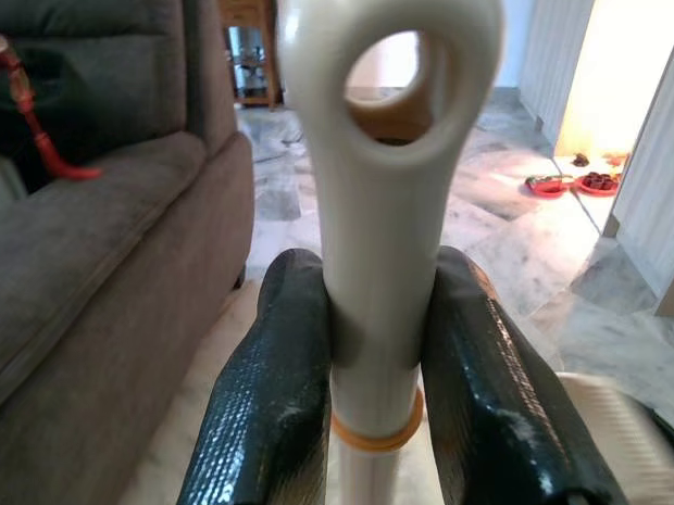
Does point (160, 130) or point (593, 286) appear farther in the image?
point (593, 286)

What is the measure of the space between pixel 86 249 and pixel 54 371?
0.516 ft

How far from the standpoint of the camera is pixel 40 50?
0.789 meters

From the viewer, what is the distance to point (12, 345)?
1.514 feet

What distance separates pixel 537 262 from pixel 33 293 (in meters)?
1.271

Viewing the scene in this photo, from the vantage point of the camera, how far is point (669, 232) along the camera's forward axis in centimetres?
111.5

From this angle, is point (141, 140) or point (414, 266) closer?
point (414, 266)

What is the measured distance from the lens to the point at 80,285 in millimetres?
552

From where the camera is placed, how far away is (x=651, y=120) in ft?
4.016

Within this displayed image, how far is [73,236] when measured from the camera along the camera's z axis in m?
0.584

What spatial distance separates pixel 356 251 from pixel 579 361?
1137mm

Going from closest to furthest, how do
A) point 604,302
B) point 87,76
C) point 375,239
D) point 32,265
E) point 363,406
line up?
1. point 375,239
2. point 363,406
3. point 32,265
4. point 87,76
5. point 604,302

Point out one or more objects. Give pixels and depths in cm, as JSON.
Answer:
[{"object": "broom handle", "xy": [377, 209], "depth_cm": 6.5}]

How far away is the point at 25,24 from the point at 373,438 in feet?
3.349

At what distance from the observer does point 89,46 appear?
0.808m

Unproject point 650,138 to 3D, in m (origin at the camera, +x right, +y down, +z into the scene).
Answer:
(0.870, -0.317, 1.217)

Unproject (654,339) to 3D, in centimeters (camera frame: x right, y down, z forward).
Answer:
(78.1, 21.4, 107.9)

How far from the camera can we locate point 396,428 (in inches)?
4.19
